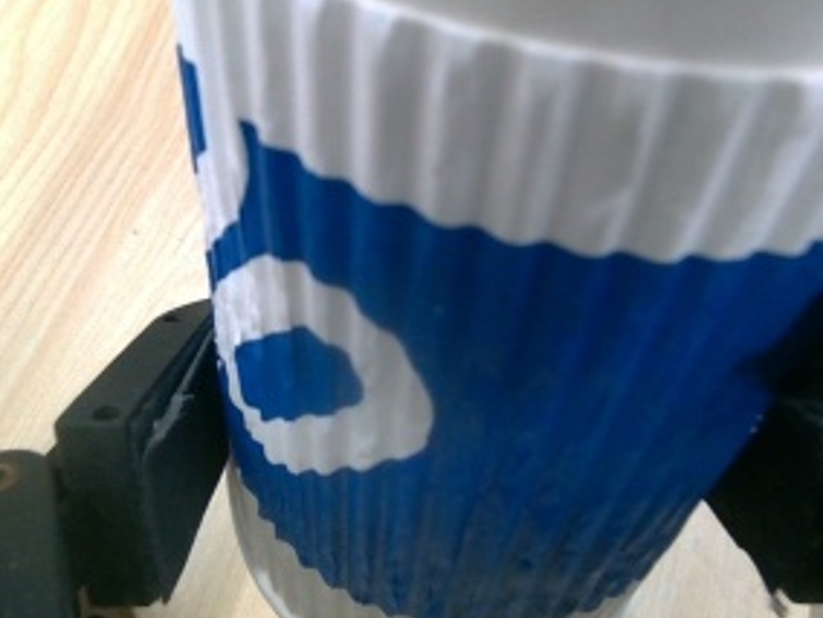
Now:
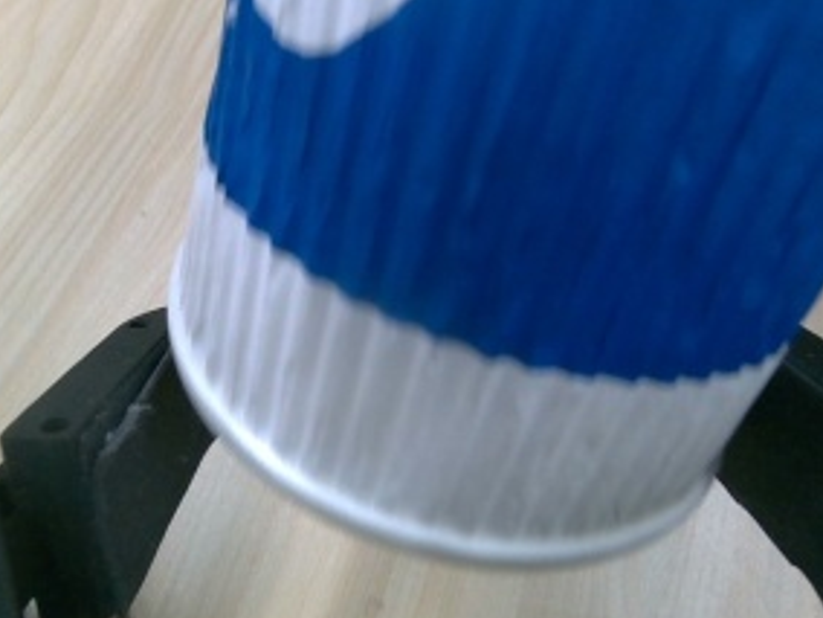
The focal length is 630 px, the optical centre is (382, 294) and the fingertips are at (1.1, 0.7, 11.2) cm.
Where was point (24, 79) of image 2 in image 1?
[16, 99]
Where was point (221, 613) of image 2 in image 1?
[219, 610]
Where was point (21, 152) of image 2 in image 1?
[15, 172]
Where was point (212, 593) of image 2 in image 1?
[211, 592]
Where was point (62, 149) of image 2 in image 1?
[54, 169]
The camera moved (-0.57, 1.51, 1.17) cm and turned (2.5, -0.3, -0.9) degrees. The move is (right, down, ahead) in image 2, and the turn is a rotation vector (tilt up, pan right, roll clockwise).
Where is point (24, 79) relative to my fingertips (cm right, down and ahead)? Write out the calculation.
In image 1: (16, 99)
Lens distortion: small
With the camera's turn undone = (16, 99) rotated by (-2.5, 0.3, 0.9) degrees = (28, 124)
Parallax in y = 124 - 79 = 45 px
Pixels from centre = 124 - 294 = -170 px
Depth = (focal length * move down - pixels from centre * move ahead) / parallax = (630 * 1.51 - (-170) * 1.17) / 45 = (951.3 - (-198.9)) / 45 = 1150.2 / 45 = 25.6 cm
Right of the camera ≈ -14.7 cm
Down from the camera ≈ -8.8 cm
From the fingertips = (right, down, depth) - fingertips = (-14.7, -8.8, 25.6) - (1.1, 0.7, 11.2) = (-15.8, -9.5, 14.4) cm
Between the fingers? no
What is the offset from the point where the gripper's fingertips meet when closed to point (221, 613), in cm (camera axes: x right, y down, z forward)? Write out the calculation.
In image 1: (219, 610)
Lens distortion: small
With the camera's turn undone = (219, 610) rotated by (-2.5, 0.3, 0.9) degrees = (214, 642)
Parallax in y = 642 - 613 = 29 px
Pixels from centre = 642 - 294 = 348 px
Depth = (focal length * move down - pixels from centre * move ahead) / parallax = (630 * 1.51 - 348 * 1.17) / 29 = (951.3 - 407.16) / 29 = 544.14 / 29 = 18.8 cm
Right of the camera = (x - centre x) * depth / focal length = (221 - 382) * 18.8 / 630 = -4.8 cm
Down from the camera = (y - centre y) * depth / focal length = (613 - 294) * 18.8 / 630 = 9.5 cm
From the fingertips = (right, down, depth) - fingertips = (-4.8, 9.5, 18.8) - (1.1, 0.7, 11.2) = (-5.9, 8.8, 7.6) cm
Between the fingers? no
